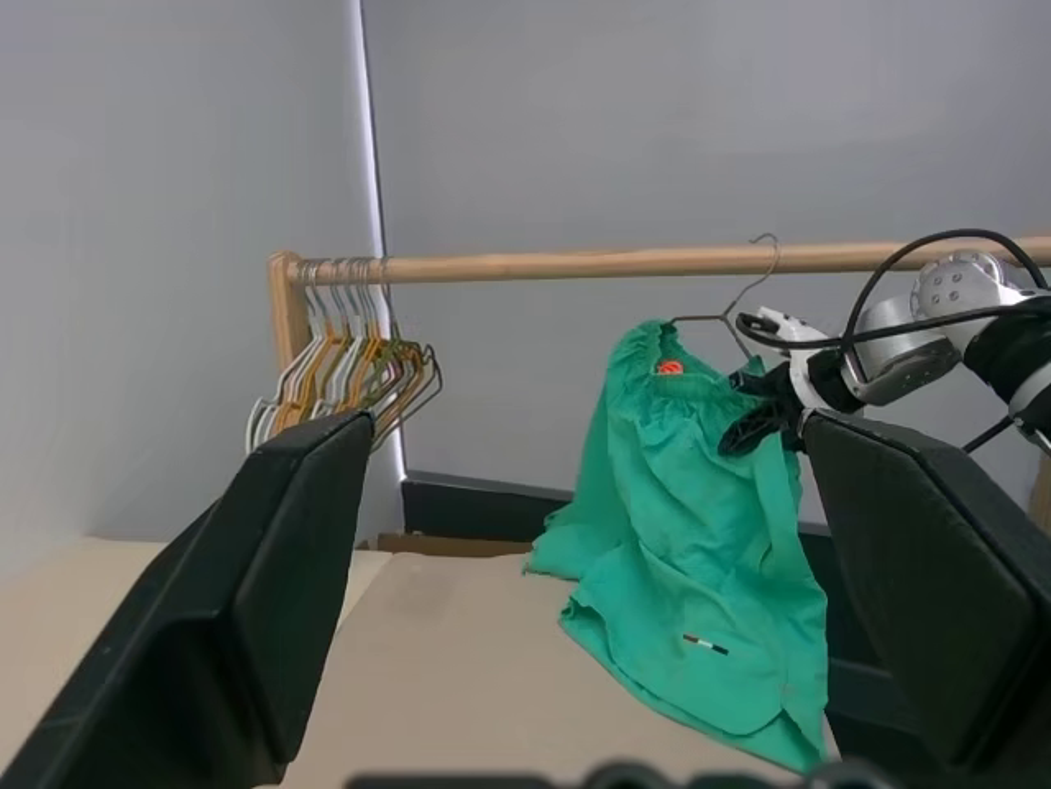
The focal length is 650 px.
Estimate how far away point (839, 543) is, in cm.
9.6
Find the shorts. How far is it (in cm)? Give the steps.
Location: (690, 525)
Endpoints: (655, 709), (767, 439)
Size in pixels = √((767 − 655)² + (709 − 439)²) = 292 px
True size ≈ 22.3 cm
Depth = focal length × true size / size in pixels = 650 × 22.3 / 292 = 49.6 cm
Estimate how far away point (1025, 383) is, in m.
0.357
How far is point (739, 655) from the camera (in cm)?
47.0
